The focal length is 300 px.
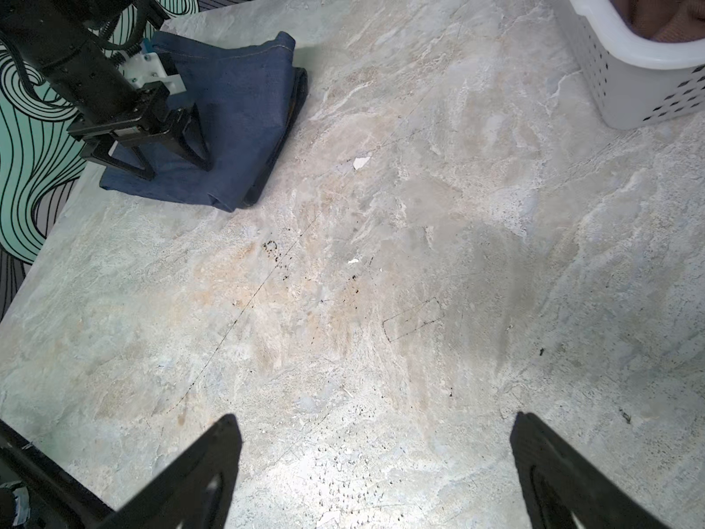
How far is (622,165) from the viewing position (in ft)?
0.784

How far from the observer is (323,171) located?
1.154 feet

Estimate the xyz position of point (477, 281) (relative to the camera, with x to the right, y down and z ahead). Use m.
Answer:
(0.109, 0.014, 0.253)

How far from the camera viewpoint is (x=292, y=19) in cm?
47.1

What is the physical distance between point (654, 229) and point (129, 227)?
603 millimetres

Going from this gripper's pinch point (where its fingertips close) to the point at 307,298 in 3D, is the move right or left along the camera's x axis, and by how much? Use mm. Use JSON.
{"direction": "left", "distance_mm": 51}

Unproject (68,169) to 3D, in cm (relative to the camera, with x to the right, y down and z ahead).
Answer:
(-54.0, -16.8, 59.4)

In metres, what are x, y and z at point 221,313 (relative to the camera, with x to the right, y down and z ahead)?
(-0.145, 0.050, 0.339)

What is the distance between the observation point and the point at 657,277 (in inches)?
8.23

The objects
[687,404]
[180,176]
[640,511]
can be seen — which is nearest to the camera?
[640,511]

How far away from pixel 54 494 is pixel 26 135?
0.545 m

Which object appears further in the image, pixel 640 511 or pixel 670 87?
pixel 670 87

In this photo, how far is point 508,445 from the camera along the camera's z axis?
211 millimetres

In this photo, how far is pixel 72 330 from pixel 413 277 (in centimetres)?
45.7

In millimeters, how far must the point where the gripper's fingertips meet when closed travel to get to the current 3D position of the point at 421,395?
162

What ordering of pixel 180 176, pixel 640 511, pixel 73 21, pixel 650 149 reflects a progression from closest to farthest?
pixel 640 511, pixel 650 149, pixel 73 21, pixel 180 176

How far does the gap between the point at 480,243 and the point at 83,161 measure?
29.48 inches

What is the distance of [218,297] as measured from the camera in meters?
0.347

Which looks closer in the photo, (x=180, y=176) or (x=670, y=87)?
(x=670, y=87)

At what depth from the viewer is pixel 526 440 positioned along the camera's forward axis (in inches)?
3.38

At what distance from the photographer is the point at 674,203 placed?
0.717ft

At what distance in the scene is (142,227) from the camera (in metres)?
0.435

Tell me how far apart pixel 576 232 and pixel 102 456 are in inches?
20.19

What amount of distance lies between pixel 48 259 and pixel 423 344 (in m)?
0.587

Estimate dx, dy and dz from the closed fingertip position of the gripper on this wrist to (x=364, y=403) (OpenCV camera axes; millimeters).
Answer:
(5, 61, 160)

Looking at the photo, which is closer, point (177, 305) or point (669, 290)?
point (669, 290)

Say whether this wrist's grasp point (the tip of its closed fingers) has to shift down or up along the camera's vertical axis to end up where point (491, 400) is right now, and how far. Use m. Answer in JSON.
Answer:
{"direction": "down", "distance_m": 0.048}
